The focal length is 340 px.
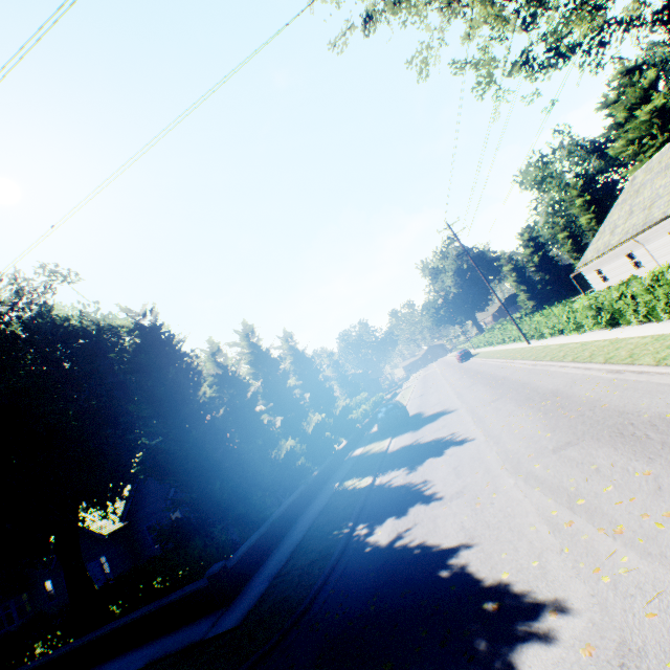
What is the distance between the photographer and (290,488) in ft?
50.7

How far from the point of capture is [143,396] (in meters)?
11.6

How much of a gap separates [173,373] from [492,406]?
41.9ft

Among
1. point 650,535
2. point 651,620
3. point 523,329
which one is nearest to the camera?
point 651,620

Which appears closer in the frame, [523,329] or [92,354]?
[92,354]

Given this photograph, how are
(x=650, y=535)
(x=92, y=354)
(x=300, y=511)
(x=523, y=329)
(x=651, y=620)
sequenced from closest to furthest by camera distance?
(x=651, y=620), (x=650, y=535), (x=300, y=511), (x=92, y=354), (x=523, y=329)

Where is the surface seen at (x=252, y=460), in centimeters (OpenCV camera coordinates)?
(-310, 471, 1262)

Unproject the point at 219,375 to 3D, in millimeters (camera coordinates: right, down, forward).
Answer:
(-5622, 1959, 16281)

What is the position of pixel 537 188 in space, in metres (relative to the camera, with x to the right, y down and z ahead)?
(39.42, -28.42, 65.19)

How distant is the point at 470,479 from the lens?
27.0ft

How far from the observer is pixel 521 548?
4.95 meters

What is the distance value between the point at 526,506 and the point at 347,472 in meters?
11.7

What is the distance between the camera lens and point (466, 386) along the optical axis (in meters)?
23.3

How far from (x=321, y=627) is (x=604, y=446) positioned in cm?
614

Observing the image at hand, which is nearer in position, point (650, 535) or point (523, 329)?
point (650, 535)

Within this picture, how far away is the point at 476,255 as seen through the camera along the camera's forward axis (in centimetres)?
7531

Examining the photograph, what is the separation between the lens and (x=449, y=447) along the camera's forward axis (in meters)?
11.8

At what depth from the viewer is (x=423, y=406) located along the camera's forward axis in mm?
25422

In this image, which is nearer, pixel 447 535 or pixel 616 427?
pixel 447 535

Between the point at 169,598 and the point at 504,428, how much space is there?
36.0 ft

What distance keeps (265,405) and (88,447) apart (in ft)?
30.8

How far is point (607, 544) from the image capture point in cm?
418

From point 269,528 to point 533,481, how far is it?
8.87 m
